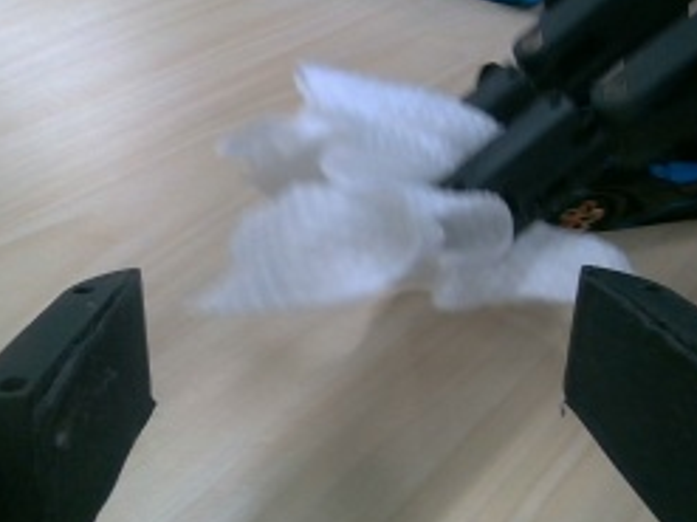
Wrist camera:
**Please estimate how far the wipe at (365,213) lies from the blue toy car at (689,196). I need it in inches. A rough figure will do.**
6

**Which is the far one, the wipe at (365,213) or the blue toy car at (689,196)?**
blue toy car

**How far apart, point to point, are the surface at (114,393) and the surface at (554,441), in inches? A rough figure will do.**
6

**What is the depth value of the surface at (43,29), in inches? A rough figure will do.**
12

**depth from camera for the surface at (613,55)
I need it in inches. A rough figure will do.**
6

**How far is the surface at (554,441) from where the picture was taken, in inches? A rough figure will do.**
7

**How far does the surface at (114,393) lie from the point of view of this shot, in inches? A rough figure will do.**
3

